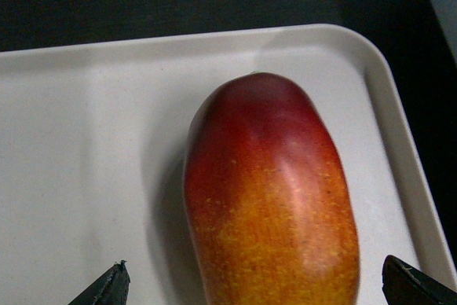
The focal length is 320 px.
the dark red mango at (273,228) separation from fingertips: 0.016 metres
